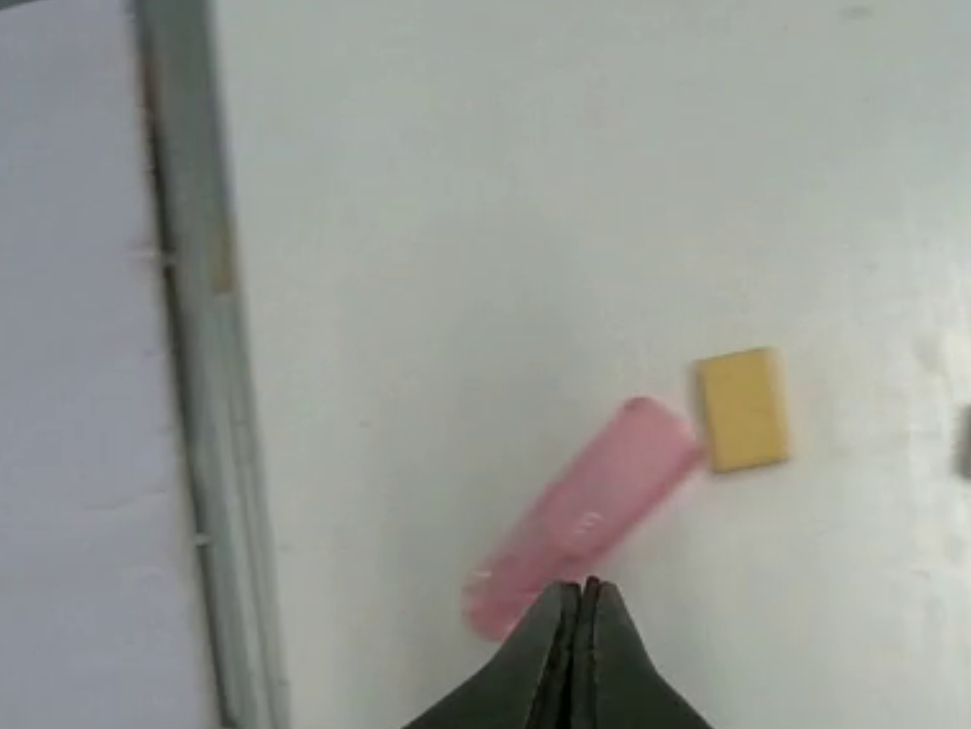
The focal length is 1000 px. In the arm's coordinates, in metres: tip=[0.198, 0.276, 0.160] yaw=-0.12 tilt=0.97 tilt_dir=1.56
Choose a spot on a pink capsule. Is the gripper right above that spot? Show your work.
Pink capsule: pixel (577, 521)
Spot straight below the gripper: (682, 589)
Offset right in the picture ≈ -0.029 m
Offset up in the picture ≈ 0.020 m
Picture right, in the arm's axes = (cos(yaw), sin(yaw)) = (cos(-0.12), sin(-0.12)) = (0.993, -0.120)
Picture up, in the arm's axes = (-sin(yaw), cos(yaw)) = (0.120, 0.993)
Move = offset right × picture right + offset up × picture up = -0.029 × (0.993, -0.120) + 0.020 × (0.120, 0.993) = (-0.026, 0.023) m
New position = tip + move = (0.198, 0.276) + (-0.026, 0.023) = (0.172, 0.299) m
Distance to move = √((-0.026)² + 0.023²) = 0.035 m
Lined up (within 0.02 m)? 0.035 ≥ 0.02, so no
